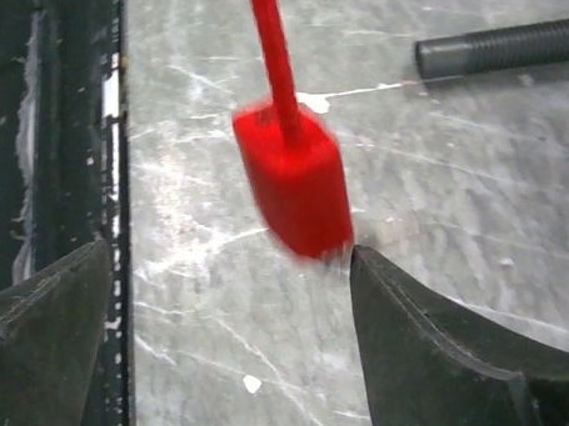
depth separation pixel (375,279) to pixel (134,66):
25.0 cm.
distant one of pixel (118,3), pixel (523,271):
Pixel (118,3).
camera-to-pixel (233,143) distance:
35.0 cm.
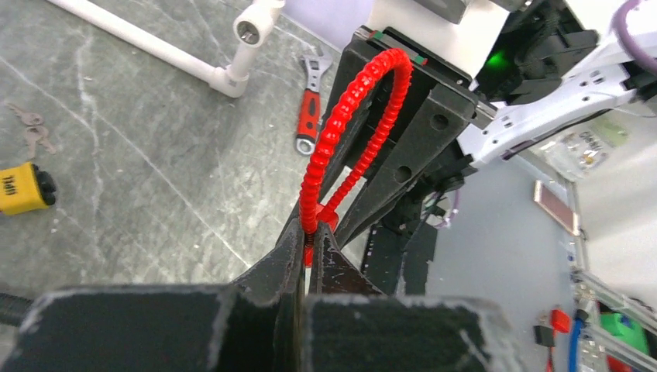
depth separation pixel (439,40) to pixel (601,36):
12.2 cm.
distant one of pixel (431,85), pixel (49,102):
Pixel (49,102).
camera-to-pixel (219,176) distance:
46.3 cm.
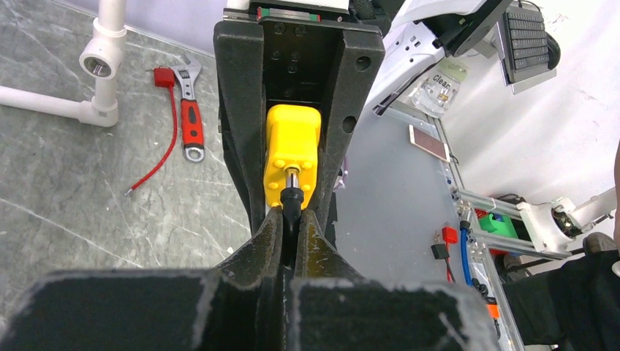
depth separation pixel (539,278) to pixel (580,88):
40.8 cm.
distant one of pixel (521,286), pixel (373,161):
Pixel (521,286).
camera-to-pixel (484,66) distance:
113.9 cm.
